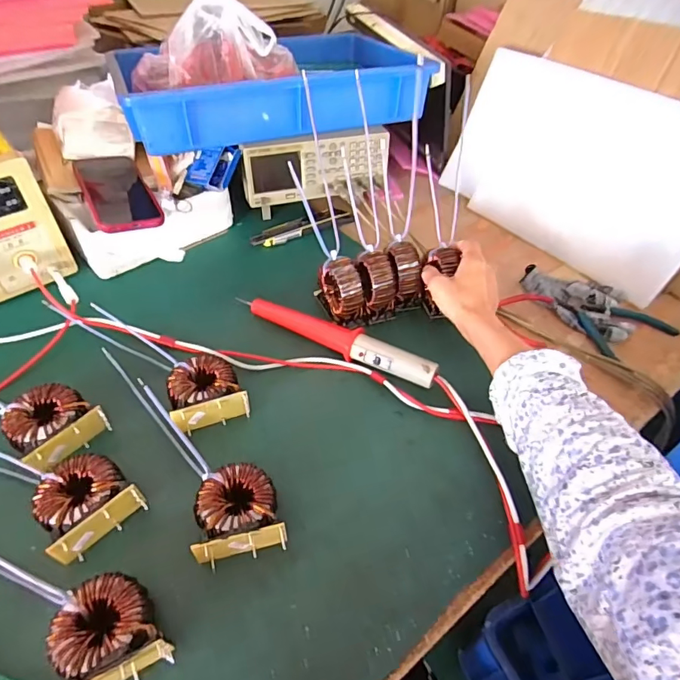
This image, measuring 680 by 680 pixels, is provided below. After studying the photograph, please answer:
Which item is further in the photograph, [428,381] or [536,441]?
[428,381]

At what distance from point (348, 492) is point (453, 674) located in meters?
0.77

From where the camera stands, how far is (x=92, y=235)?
1.908 feet

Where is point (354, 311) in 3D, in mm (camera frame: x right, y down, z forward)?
(17, -35, 576)

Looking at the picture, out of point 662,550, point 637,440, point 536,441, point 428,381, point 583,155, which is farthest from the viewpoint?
point 583,155

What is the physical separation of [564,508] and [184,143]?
567 millimetres

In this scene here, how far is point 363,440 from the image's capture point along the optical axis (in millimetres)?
491

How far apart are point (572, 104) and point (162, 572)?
0.74 meters

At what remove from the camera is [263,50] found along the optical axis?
587mm

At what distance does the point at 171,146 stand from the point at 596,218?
1.868 feet

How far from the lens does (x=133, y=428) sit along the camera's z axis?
0.48 metres

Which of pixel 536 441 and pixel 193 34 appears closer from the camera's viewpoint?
pixel 536 441

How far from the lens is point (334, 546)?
425 millimetres

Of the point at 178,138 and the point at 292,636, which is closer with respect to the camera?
the point at 292,636

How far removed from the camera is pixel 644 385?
54.6 centimetres

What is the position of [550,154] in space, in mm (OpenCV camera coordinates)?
(306, -270, 683)

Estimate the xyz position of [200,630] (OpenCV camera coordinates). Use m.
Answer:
(-0.111, 0.232, 0.375)

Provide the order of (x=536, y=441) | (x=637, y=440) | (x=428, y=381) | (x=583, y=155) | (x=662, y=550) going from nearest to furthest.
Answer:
(x=662, y=550) → (x=637, y=440) → (x=536, y=441) → (x=428, y=381) → (x=583, y=155)

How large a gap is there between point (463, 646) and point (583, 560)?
82.1 cm

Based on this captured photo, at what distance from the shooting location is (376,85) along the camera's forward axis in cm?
63.9

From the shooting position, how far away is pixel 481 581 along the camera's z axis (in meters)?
0.41

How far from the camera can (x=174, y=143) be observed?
58.1cm

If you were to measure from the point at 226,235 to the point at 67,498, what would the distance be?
16.71 inches
